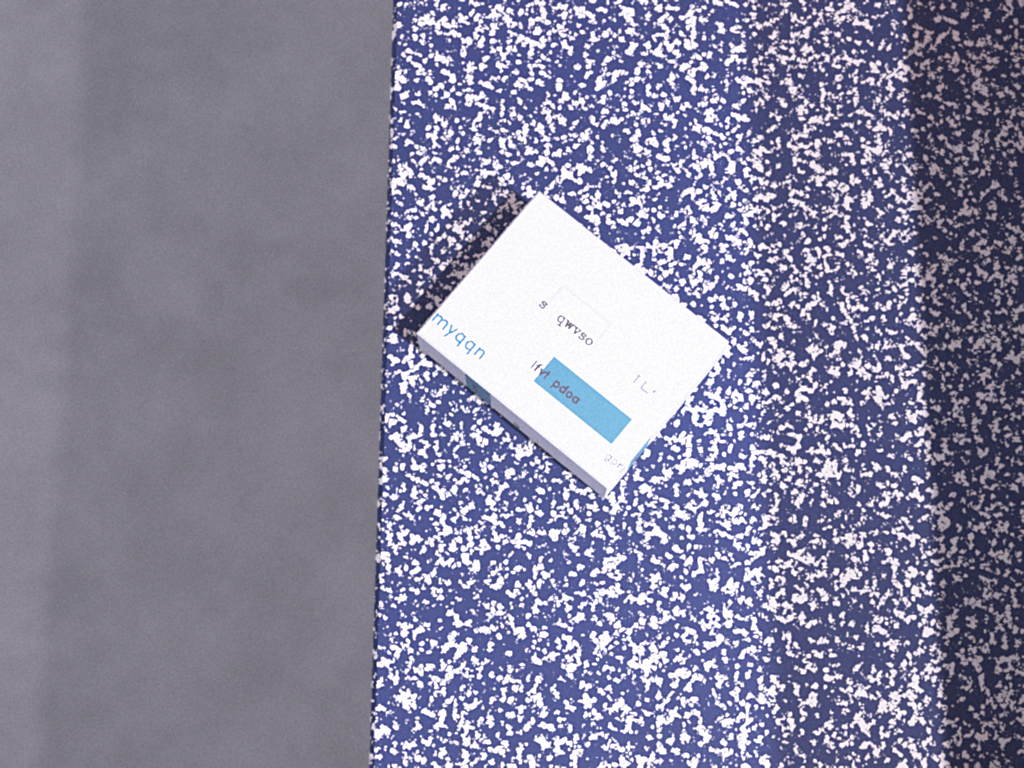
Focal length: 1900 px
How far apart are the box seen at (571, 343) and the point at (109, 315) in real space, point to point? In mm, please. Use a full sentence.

A string stretched from the box seen at (571, 343) to the point at (109, 315) would measure 794 mm.

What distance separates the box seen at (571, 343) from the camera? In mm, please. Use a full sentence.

Along the camera's viewing axis, the box seen at (571, 343) is 679 mm out.

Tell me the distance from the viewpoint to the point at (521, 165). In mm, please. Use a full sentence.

The range from the camera to the point at (521, 165) is 719 mm.

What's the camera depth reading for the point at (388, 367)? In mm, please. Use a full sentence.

The point at (388, 367) lies at roughly 704 mm from the camera.

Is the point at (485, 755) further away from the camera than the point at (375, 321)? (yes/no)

No.

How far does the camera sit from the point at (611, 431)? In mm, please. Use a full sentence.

The point at (611, 431) has a depth from the camera of 672 mm.

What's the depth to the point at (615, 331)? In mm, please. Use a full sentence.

The camera sees the point at (615, 331) at a depth of 679 mm.

